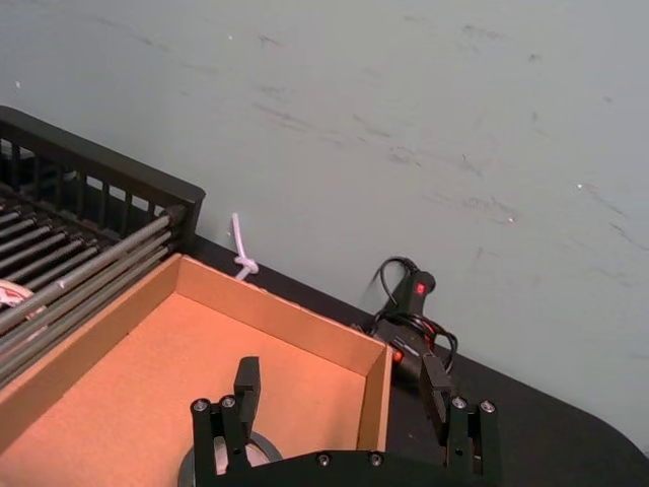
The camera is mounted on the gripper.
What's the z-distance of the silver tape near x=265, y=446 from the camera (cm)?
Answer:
approx. 23.1 cm
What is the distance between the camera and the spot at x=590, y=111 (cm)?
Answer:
approx. 32.8 cm
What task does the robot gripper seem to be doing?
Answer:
It seems to be reaching for or placing a round, grey-rimmed item in the cardboard box.
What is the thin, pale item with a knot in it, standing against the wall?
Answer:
A knotted pale cord or strip
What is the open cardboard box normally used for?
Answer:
It is used for holding or carrying things.
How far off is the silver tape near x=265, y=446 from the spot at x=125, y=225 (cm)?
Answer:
approx. 23.5 cm
